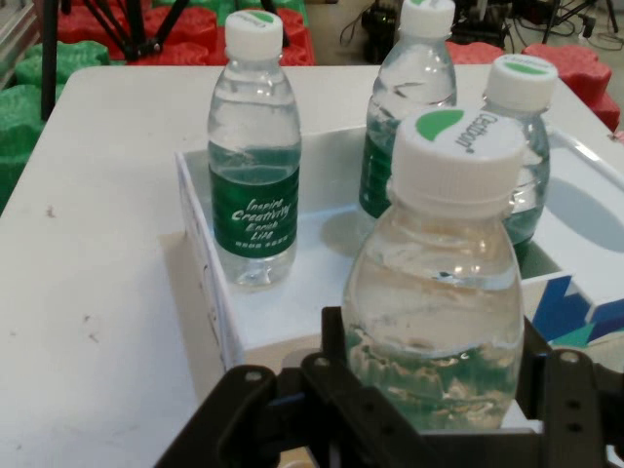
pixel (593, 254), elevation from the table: 0.074 m
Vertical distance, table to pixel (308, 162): 0.056 m
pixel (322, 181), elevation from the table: 0.035 m
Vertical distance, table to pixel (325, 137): 0.077 m
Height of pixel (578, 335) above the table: 0.017 m
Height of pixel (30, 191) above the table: 0.000 m
